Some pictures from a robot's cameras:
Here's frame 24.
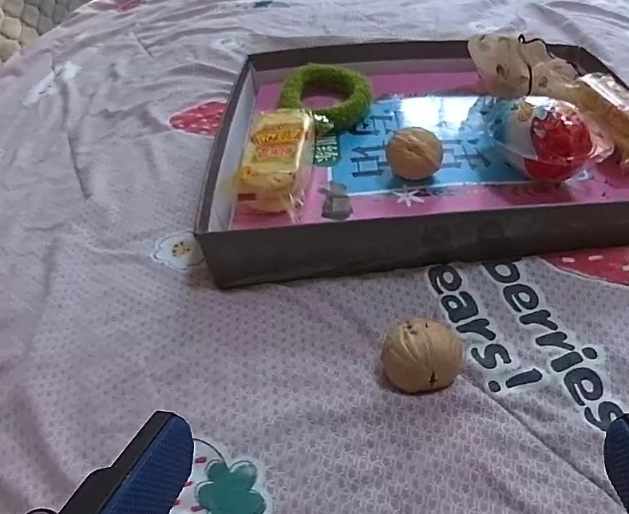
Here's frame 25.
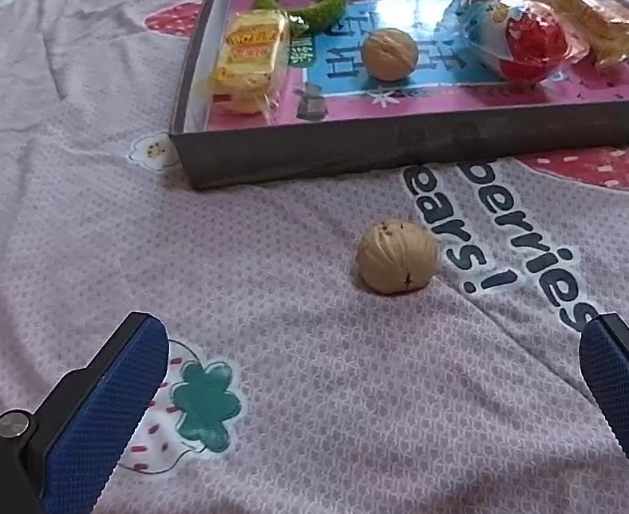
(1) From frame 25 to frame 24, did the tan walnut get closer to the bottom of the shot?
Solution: Yes
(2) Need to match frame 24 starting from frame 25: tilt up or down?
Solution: Up
